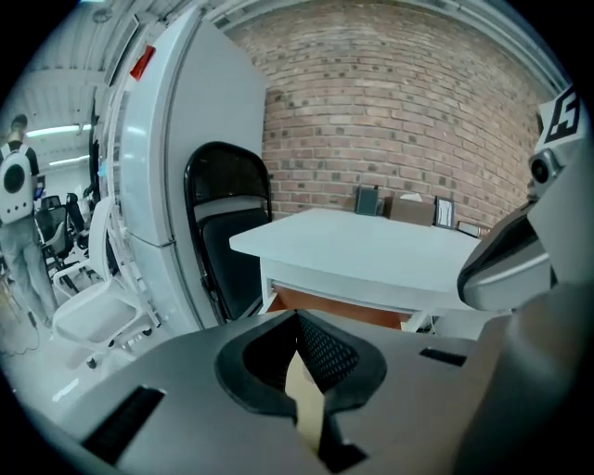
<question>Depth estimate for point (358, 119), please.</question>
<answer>54.3 cm</answer>
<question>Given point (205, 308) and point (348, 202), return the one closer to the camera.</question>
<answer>point (205, 308)</answer>
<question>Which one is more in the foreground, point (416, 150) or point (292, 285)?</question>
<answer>point (292, 285)</answer>
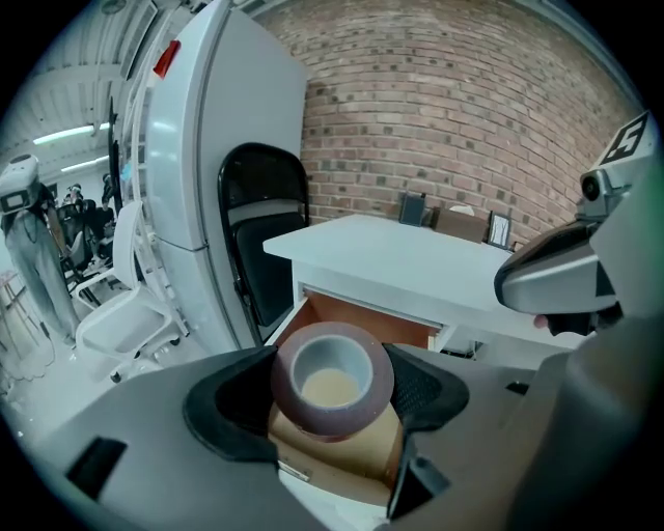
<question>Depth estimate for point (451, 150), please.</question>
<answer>48.6 cm</answer>
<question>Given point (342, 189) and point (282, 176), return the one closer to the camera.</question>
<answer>point (282, 176)</answer>
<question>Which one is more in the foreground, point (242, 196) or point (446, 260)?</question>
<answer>point (446, 260)</answer>
